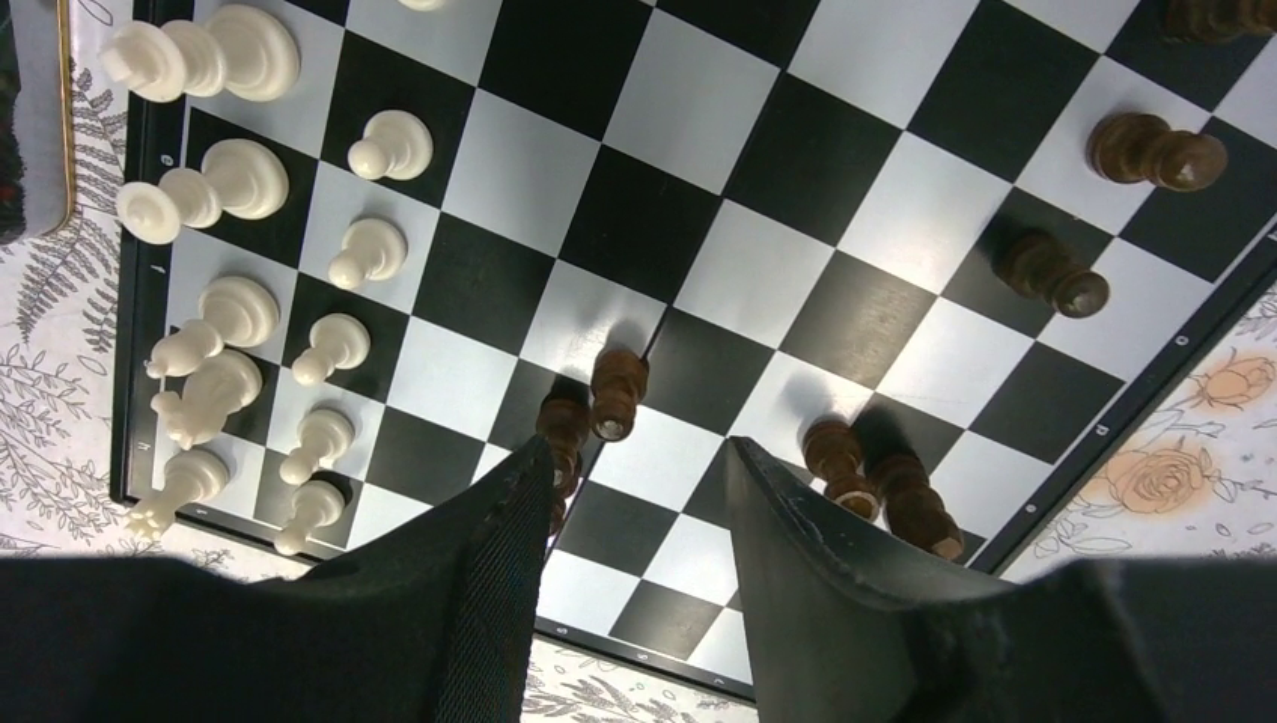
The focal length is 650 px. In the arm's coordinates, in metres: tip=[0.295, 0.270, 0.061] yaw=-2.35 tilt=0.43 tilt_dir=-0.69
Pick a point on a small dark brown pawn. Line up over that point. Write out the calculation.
Small dark brown pawn: at (618, 383)
Going straight down, the gripper lands at: (645, 394)
Offset right in the image ≈ -0.008 m
Offset up in the image ≈ 0.004 m
Image right, in the arm's axes = (cos(yaw), sin(yaw)) = (cos(-2.35), sin(-2.35)) = (-0.703, -0.711)
Image up, in the arm's axes = (-sin(yaw), cos(yaw)) = (0.711, -0.703)
Move = offset right * image right + offset up * image up = -0.008 * (-0.703, -0.711) + 0.004 * (0.711, -0.703) = (0.008, 0.003) m
Target = tip + move = (0.295, 0.270) + (0.008, 0.003) = (0.303, 0.273) m
Length of the move = sqrt(0.008^2 + 0.003^2) = 0.009 m
Lined up already (within 0.02 m)? 0.009 < 0.02, so yes
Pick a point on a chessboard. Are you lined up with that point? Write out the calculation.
Chessboard: at (734, 179)
Going straight down, the gripper lands at: (645, 394)
Offset right in the image ≈ 0.020 m
Offset up in the image ≈ 0.054 m
Image right, in the arm's axes = (cos(yaw), sin(yaw)) = (cos(-2.35), sin(-2.35)) = (-0.703, -0.711)
Image up, in the arm's axes = (-sin(yaw), cos(yaw)) = (0.711, -0.703)
Move = offset right * image right + offset up * image up = 0.020 * (-0.703, -0.711) + 0.054 * (0.711, -0.703) = (0.024, -0.052) m
Target = tip + move = (0.295, 0.270) + (0.024, -0.052) = (0.319, 0.218) m
Length of the move = sqrt(0.024^2 + (-0.052)^2) = 0.057 m
Lined up (within 0.02 m)? 0.057 >= 0.02, so no
